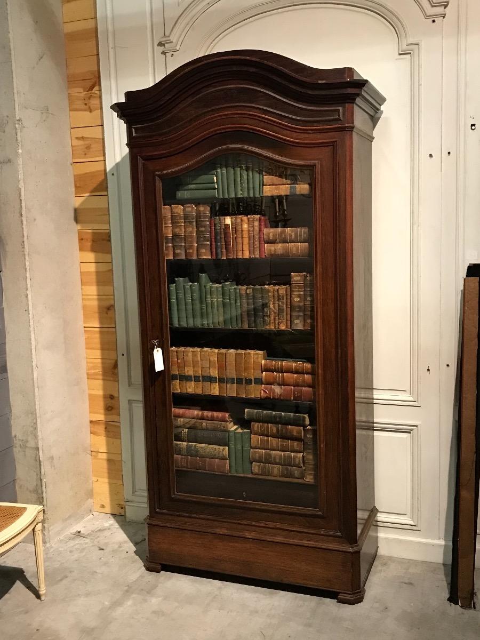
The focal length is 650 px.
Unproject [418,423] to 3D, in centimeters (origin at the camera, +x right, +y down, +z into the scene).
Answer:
(77, 44, 278)

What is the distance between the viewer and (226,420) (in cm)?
271

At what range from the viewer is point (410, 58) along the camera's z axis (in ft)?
8.55

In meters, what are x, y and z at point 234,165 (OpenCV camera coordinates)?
(-0.02, -0.60, 2.48)

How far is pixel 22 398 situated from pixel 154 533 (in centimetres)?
90

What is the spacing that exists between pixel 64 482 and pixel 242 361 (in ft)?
4.08

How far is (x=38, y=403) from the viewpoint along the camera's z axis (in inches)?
120

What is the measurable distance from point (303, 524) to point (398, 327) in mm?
913

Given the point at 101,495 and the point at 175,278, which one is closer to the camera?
the point at 175,278

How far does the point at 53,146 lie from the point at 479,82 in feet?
6.34

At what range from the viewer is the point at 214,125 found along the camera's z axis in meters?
2.45

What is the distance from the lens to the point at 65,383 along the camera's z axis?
3227 mm

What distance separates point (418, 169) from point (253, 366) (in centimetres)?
106

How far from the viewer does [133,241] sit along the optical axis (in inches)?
123

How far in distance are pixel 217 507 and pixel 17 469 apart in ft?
3.51

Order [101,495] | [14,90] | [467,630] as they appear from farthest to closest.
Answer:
[101,495]
[14,90]
[467,630]

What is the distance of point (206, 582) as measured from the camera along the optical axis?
107 inches

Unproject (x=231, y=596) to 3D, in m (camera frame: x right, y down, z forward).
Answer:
(-0.04, 1.12, 2.61)

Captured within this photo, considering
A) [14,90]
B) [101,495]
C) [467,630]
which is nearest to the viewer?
[467,630]

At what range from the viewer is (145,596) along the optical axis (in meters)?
2.63

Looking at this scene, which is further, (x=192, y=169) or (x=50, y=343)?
(x=50, y=343)

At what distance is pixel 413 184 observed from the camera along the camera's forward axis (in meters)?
2.67
